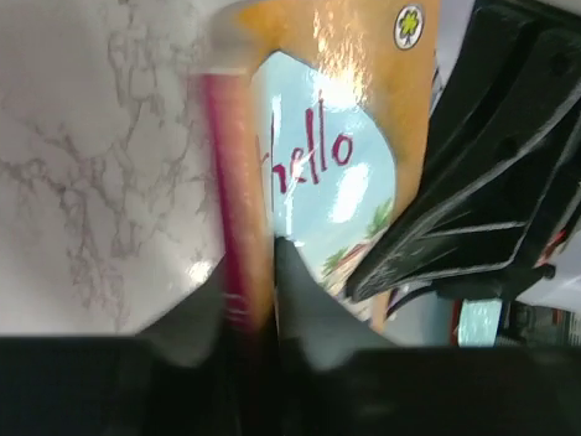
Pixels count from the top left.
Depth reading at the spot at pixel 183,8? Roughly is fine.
249 millimeters.

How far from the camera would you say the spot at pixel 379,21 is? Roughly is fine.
134 millimeters.

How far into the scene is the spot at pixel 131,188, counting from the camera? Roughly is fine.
231 millimeters.

